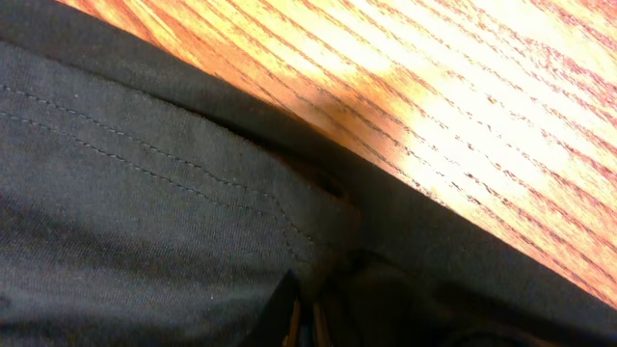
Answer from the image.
**Question:** For alignment with the black fabric near (429, 241), what lateral step should the arm take? [inches]
**Answer:** 1.6 inches right.

**Question:** How far from the camera would you say the black fabric near (429, 241) is? [inches]
**Answer:** 4.1 inches.

